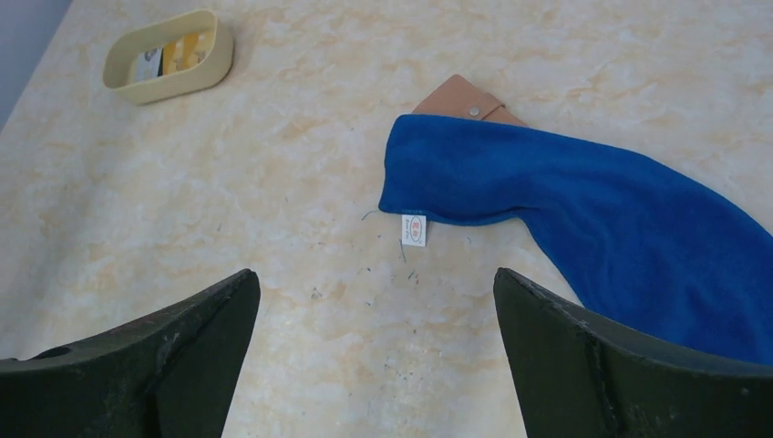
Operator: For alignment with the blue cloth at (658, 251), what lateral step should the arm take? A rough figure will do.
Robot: right by 23 centimeters
